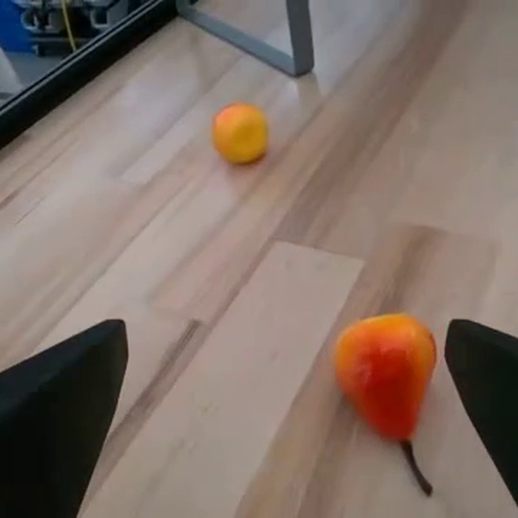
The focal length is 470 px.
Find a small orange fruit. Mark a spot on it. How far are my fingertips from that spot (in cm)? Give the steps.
Where the fingertips would meet: pixel (291, 344), depth ≈ 11.0 cm
Small orange fruit: pixel (239, 123), depth ≈ 23.7 cm
Forward = object depth − fingertip depth = 23.7 − 11.0 = 12.7 cm
Right of the fingertips ≈ -1.5 cm
Down from the fingertips ≈ -9.0 cm
Distance = √(forward² + right² + down²) = √(12.7² + (-1.5)² + (-9.0)²) = 15.6 cm
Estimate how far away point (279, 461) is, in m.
0.14
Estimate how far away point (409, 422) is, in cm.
13.0
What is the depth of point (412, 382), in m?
0.12
